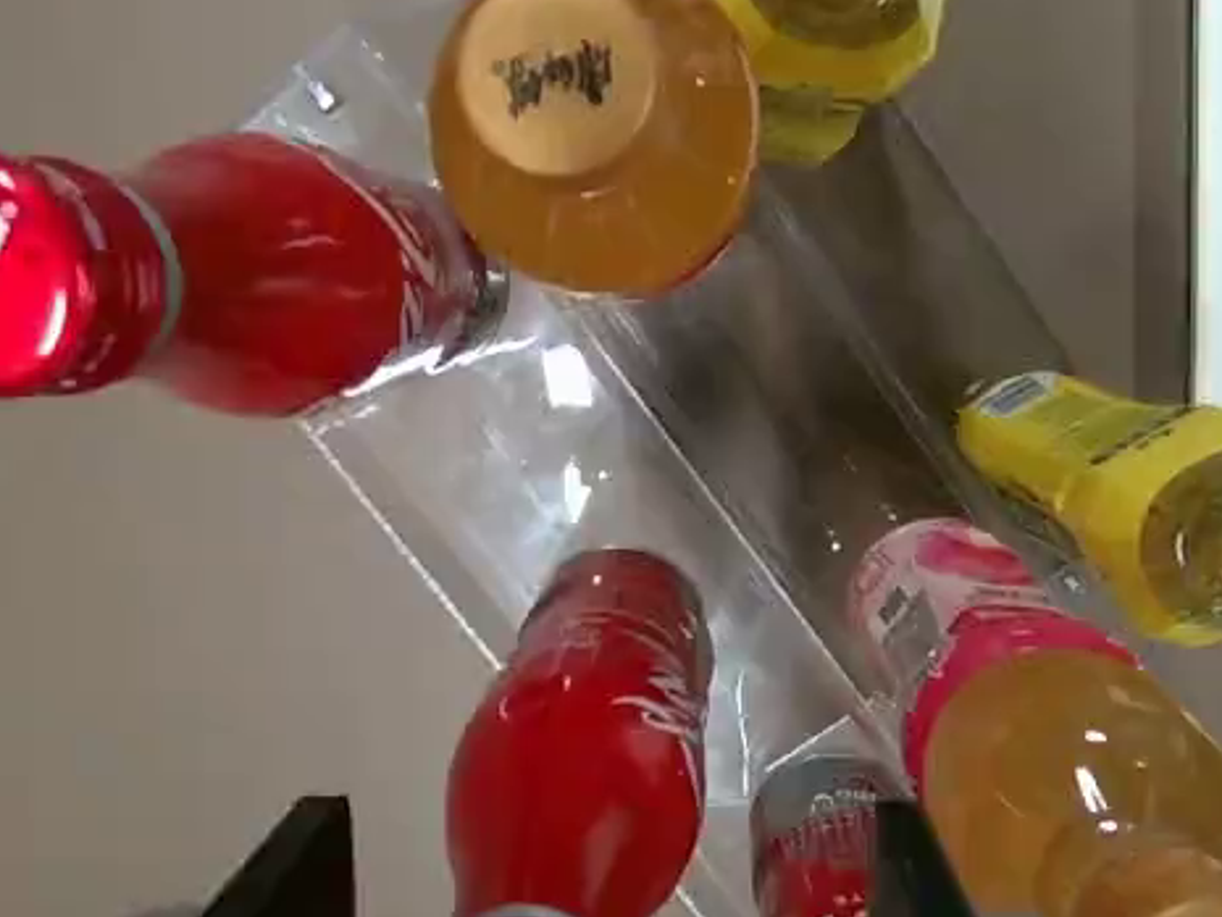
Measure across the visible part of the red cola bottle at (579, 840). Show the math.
Physical span ≈ 4.4 cm
Opposite edges: (447, 817), (688, 859)
Span in pixels = √((688 − 447)² + (859 − 817)²) = 245 px
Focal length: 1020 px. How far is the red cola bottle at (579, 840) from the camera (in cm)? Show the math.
Distance from the camera = focal length × physical span / span in pixels = 1020 × 4.4 / 245 = 18.3 cm
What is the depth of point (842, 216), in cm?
43.2
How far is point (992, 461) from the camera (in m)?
0.39
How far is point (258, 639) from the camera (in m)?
0.48
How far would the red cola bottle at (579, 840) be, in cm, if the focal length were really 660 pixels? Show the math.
Distance from the camera = focal length × physical span / span in pixels = 660 × 4.4 / 245 = 11.9 cm
